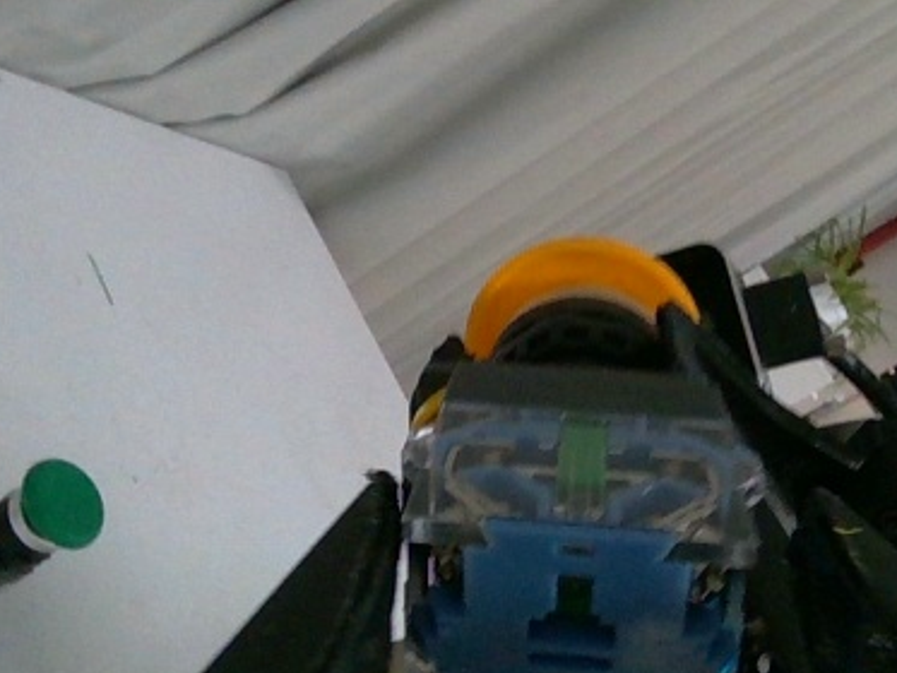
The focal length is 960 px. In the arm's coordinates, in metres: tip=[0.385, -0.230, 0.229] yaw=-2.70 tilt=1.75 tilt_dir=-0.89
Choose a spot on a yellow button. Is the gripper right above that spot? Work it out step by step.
Yellow button: at (575, 580)
Going straight down, the gripper lands at: (584, 482)
Offset right in the picture ≈ 0.003 m
Offset up in the picture ≈ -0.012 m
Picture right, in the arm's axes = (cos(yaw), sin(yaw)) = (cos(-2.70), sin(-2.70)) = (-0.904, -0.427)
Picture up, in the arm's axes = (-sin(yaw), cos(yaw)) = (0.427, -0.904)
Move = offset right × picture right + offset up × picture up = 0.003 × (-0.904, -0.427) + (-0.012) × (0.427, -0.904) = (-0.008, 0.010) m
Goal = tip + move = (0.385, -0.230) + (-0.008, 0.010) = (0.377, -0.220) m
Distance to move = √((-0.008)² + 0.010²) = 0.013 m
Lined up (within 0.02 m)? 0.013 < 0.02, so yes
